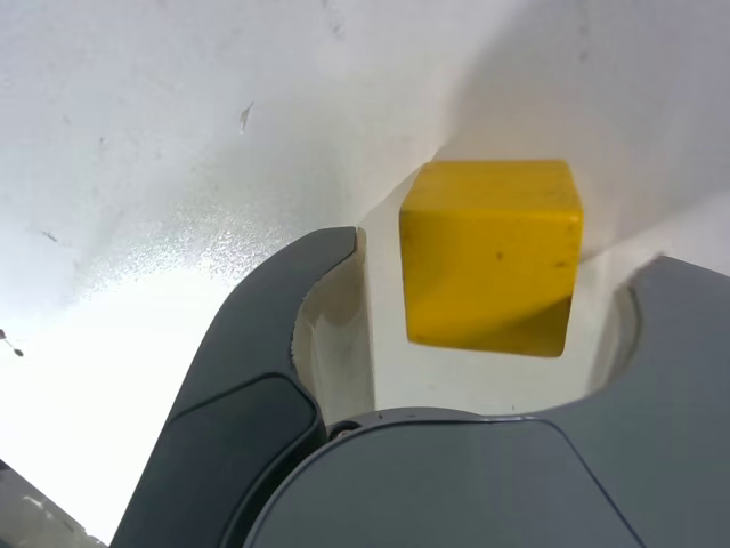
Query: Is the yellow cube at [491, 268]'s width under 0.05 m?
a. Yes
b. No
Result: a
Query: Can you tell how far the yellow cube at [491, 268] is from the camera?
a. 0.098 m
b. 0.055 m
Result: a
